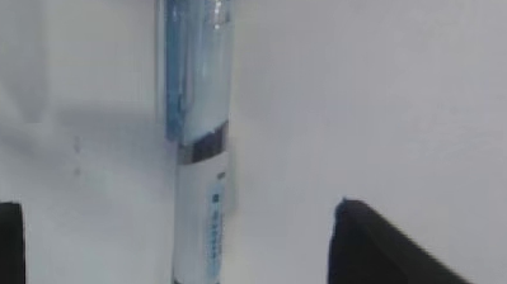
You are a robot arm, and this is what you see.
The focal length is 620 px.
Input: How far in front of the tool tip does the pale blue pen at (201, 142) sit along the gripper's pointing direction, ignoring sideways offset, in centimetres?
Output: 2.8 centimetres
